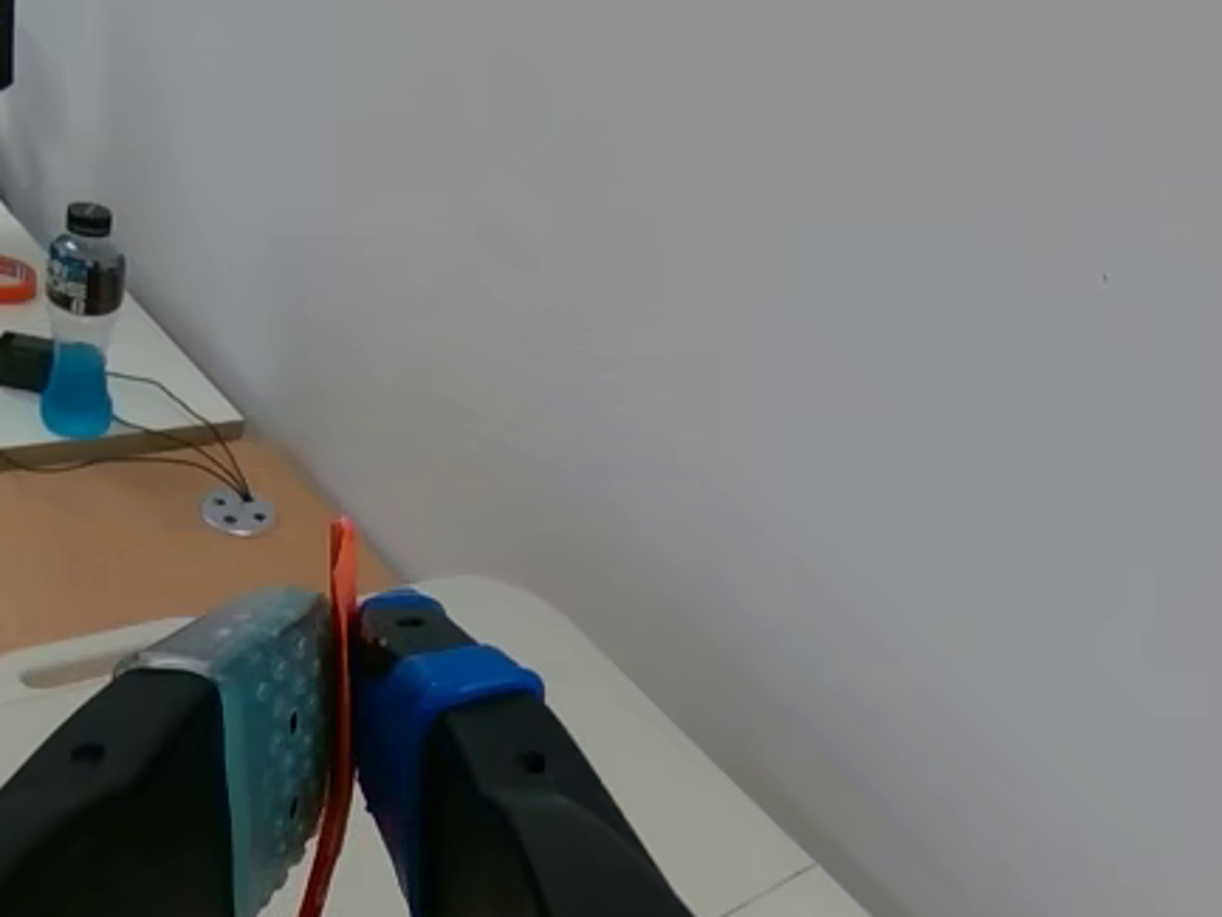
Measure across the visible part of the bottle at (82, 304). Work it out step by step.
Physical span: about 22.6 cm
Edges: (71, 436), (92, 203)
Span in pixels = sqrt((92 - 71)^2 + (436 - 203)^2) = 234 px
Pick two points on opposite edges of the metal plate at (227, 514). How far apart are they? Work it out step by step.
Physical span: about 7.3 cm
Edges: (201, 506), (275, 521)
Span in pixels = sqrt((275 - 201)^2 + (521 - 506)^2) = 76 px
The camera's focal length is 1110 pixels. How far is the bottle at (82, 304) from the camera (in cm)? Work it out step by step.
Depth = focal length * physical span / span in pixels = 1110 * 22.6 / 234 = 107.2 cm
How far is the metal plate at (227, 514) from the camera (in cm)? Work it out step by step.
Depth = focal length * physical span / span in pixels = 1110 * 7.3 / 76 = 106.6 cm
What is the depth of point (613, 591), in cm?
85.8
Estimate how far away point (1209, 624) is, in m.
0.55
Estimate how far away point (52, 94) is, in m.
1.42
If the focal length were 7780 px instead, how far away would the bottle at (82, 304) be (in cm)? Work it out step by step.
Depth = focal length * physical span / span in pixels = 7780 * 22.6 / 234 = 751.4 cm
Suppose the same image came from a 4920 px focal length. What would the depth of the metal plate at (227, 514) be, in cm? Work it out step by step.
Depth = focal length * physical span / span in pixels = 4920 * 7.3 / 76 = 472.6 cm
